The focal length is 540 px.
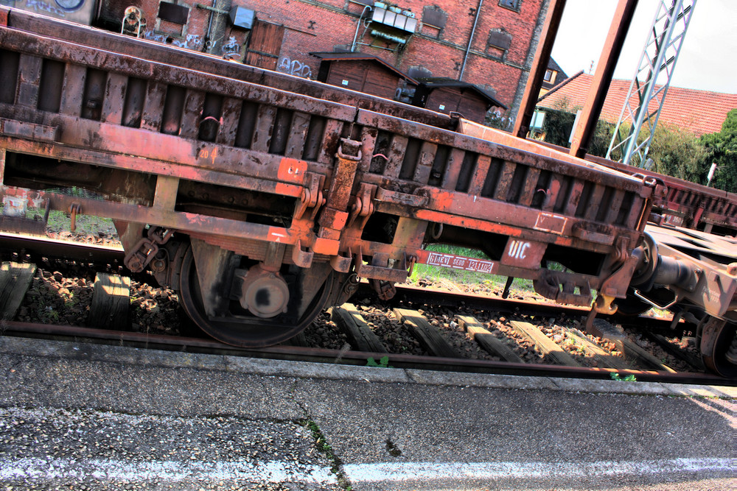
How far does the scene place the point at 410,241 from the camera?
14.5ft

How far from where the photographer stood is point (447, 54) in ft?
94.9

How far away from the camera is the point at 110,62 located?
133 inches

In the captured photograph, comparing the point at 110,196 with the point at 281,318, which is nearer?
the point at 110,196

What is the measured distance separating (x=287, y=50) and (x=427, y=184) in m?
23.2

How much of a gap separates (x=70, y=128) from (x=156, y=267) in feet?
4.10

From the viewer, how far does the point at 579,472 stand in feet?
11.9

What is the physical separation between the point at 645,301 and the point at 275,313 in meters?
4.45

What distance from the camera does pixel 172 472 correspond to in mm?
2723

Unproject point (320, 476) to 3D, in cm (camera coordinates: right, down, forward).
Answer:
(-26, 127, 299)

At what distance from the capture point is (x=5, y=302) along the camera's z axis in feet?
14.3

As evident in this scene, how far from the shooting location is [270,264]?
4.26 m

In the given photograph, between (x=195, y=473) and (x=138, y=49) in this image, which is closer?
(x=195, y=473)

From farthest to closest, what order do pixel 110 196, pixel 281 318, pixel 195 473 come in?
pixel 281 318, pixel 110 196, pixel 195 473

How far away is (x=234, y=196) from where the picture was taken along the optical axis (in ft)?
14.0

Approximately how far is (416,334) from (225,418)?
9.22 ft

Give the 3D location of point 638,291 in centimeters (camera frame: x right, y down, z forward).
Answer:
(309, 53, 622)

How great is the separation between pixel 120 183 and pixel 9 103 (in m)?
0.85

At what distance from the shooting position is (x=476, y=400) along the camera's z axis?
425 cm

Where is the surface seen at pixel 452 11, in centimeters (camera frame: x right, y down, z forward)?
(440, -1222, 2836)

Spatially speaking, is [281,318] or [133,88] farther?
[281,318]

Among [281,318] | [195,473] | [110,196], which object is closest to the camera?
[195,473]

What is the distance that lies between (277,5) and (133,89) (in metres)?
23.6
